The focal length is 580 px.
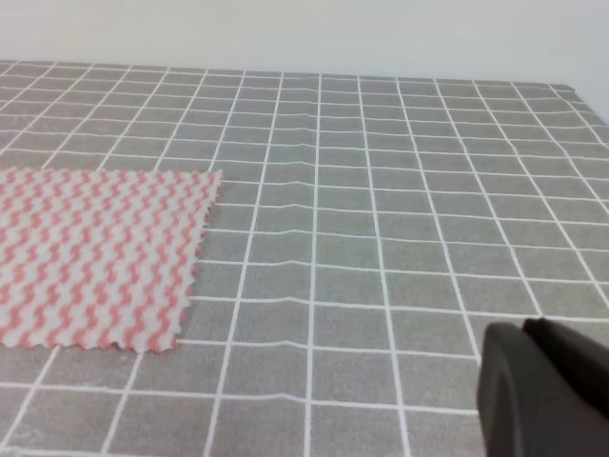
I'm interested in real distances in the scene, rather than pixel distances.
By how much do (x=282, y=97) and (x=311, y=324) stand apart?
389mm

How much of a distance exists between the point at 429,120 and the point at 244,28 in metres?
0.264

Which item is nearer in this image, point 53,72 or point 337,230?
point 337,230

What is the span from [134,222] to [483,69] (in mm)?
502

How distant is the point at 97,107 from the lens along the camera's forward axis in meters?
0.631

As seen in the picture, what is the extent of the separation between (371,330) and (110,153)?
0.316m

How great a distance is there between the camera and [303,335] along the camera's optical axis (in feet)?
1.126

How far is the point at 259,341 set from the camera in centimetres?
33.8

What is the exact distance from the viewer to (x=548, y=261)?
0.416 meters

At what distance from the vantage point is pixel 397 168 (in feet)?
1.740

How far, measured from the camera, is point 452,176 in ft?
1.710

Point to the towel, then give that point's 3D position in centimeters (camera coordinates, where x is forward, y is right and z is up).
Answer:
[94, 256], at (40.2, -13.8, -0.8)

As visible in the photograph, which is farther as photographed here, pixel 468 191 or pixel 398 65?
pixel 398 65

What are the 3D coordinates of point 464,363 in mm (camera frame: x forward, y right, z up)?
(329, 97, -67)

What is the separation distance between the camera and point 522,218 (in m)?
0.464

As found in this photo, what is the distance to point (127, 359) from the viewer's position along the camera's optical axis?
324 mm

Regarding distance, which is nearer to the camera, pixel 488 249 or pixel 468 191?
pixel 488 249

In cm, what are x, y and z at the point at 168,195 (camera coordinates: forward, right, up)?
(47.6, -10.3, 4.1)
